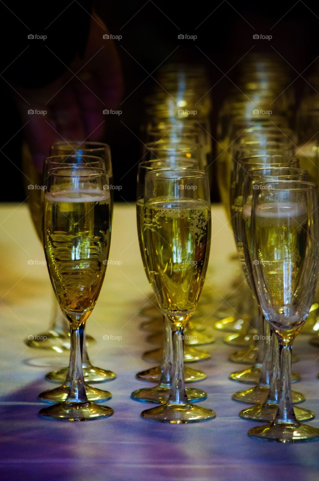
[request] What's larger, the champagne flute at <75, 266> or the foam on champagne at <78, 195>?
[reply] The champagne flute, by longest dimension.
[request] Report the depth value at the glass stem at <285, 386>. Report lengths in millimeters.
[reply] Estimated at 829 mm.
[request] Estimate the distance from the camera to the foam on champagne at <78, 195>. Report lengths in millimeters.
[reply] I'd estimate 868 mm.
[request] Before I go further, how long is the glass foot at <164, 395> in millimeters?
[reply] around 61 mm
